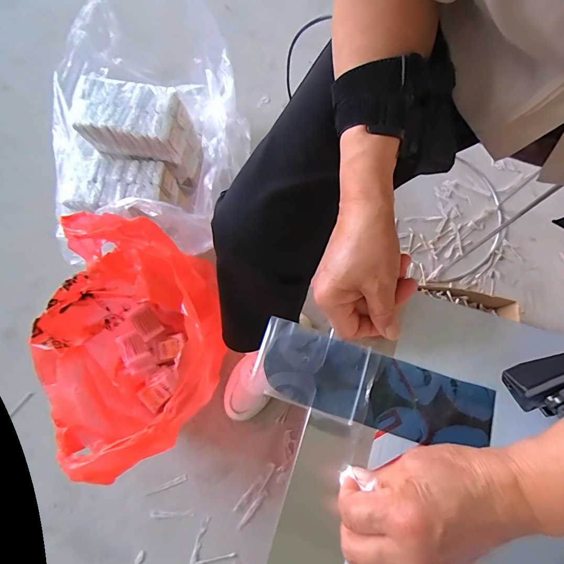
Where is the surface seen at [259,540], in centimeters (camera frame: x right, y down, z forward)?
(-4.4, 49.6, 65.2)

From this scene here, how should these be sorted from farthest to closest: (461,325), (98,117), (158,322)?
(158,322)
(98,117)
(461,325)

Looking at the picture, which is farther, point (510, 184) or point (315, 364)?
point (510, 184)

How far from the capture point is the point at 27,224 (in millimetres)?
899

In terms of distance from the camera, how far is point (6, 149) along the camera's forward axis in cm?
96.4

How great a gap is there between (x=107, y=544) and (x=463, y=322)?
782 mm

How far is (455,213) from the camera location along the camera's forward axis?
81.0 cm

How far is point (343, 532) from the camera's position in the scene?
23.6 centimetres

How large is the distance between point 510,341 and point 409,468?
6.00 inches

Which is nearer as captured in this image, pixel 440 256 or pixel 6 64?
pixel 440 256

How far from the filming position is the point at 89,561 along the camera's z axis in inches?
25.94

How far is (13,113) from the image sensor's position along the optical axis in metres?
0.973

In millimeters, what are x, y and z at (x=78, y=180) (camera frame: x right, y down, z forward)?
(-419, -210, 699)

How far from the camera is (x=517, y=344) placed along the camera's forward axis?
297mm

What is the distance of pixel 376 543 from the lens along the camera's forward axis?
217 millimetres

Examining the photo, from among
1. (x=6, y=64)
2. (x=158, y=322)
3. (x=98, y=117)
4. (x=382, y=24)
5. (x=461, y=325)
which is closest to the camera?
(x=382, y=24)

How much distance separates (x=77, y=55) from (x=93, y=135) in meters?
0.166

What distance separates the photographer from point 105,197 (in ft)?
2.268

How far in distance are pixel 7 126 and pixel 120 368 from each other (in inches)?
31.54

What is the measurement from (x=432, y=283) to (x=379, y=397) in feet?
1.810

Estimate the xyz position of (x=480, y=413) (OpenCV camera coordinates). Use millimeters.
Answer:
(167, 111, 286)

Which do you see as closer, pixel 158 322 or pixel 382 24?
pixel 382 24

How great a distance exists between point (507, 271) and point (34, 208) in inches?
46.79
